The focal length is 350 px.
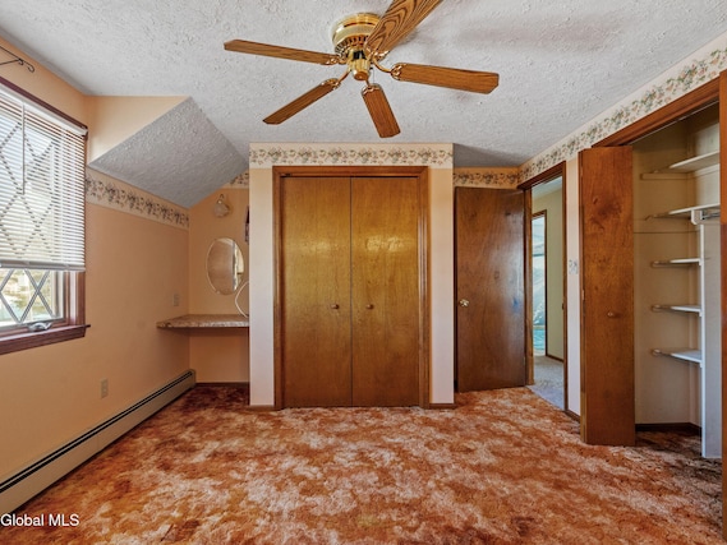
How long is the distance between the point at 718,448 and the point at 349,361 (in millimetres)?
2389

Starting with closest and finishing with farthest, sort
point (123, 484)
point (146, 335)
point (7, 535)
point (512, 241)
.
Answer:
1. point (7, 535)
2. point (123, 484)
3. point (146, 335)
4. point (512, 241)

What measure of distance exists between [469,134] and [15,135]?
2763mm

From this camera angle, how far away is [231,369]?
3515 millimetres

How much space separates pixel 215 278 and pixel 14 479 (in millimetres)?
2111

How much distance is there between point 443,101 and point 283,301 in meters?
1.91

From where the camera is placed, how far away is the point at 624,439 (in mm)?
2266

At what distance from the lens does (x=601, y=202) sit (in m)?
2.26

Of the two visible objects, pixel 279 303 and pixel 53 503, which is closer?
pixel 53 503

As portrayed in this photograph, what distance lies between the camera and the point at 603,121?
2360mm

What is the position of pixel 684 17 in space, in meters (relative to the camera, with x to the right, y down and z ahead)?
(1.36, -1.08, 1.50)

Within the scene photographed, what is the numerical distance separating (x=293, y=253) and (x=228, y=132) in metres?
1.04

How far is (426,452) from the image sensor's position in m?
2.17

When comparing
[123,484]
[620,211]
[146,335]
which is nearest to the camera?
[123,484]

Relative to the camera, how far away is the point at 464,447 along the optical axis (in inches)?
88.5

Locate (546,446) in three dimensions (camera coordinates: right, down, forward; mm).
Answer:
(1182, 1125, 2268)

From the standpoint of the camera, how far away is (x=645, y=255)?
253 cm

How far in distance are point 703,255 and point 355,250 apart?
2.24m

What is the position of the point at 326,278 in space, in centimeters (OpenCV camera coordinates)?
(-31, 6, 292)

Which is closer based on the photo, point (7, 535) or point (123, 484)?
point (7, 535)

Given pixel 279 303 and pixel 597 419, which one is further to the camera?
pixel 279 303

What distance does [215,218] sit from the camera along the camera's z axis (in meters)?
3.52

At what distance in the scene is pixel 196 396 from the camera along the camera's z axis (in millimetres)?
3204
